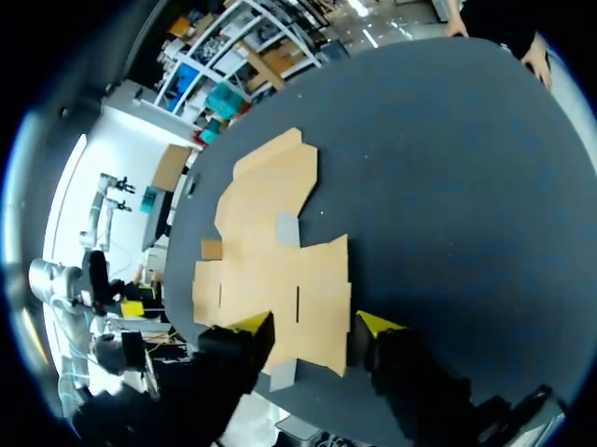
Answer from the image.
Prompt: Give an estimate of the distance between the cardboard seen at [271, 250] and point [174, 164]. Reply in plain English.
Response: About 135.2 cm.

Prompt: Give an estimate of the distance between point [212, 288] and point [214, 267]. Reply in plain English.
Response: About 4.3 cm.

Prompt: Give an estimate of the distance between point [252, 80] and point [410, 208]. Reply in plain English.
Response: About 300.2 cm.

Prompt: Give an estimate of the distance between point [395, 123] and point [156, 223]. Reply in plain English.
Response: About 147.4 cm.

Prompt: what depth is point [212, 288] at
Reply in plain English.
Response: Roughly 35.7 cm.

